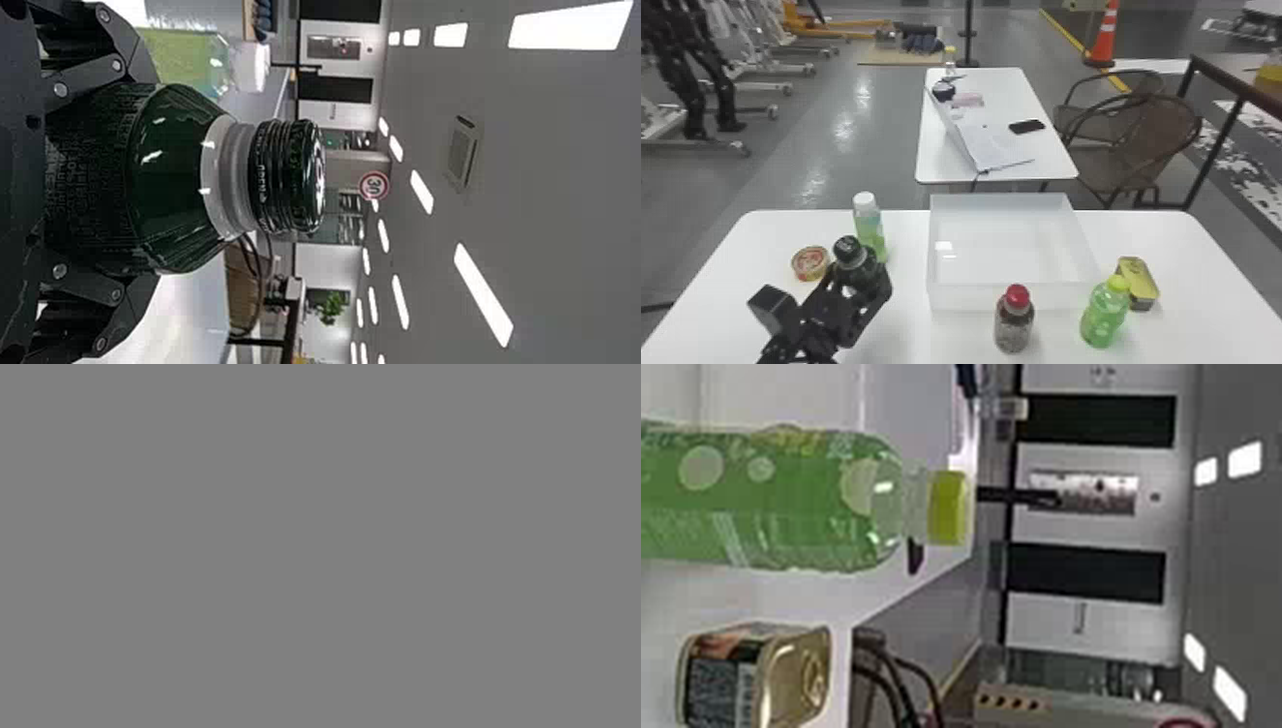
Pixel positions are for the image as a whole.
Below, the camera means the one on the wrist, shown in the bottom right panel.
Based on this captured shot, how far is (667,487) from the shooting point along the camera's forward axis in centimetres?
25.6

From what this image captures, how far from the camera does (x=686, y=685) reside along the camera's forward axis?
32.6 cm

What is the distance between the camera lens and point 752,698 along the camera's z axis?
1.054ft

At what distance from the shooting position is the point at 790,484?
10.02 inches

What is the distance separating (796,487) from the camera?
254 millimetres
